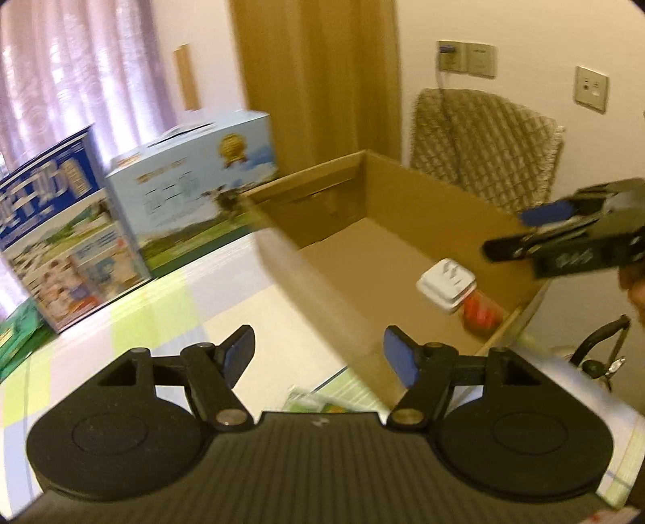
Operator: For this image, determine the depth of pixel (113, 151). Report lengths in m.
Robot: 0.997
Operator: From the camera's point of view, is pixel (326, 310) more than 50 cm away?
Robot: no
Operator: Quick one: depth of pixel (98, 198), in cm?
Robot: 33.7
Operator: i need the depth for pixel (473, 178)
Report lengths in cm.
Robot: 67.5
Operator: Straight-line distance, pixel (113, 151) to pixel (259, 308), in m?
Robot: 1.127
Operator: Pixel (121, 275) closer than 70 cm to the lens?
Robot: yes
